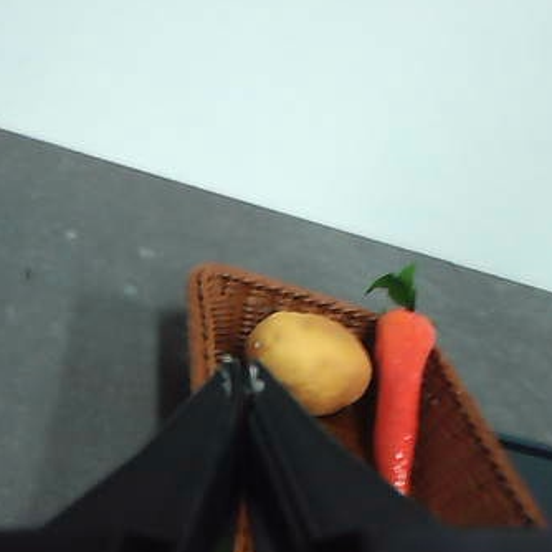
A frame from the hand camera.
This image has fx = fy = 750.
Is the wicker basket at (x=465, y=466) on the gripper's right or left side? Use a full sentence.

In the photo, the wicker basket at (x=465, y=466) is found to the right of the gripper.

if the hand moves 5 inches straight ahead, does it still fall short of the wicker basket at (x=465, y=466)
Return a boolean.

True

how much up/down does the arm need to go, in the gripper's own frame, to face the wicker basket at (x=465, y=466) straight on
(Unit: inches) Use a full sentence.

Looking through the wrist camera, the vertical separation between the gripper's forward line and the wicker basket at (x=465, y=466) is 8.4 inches down.

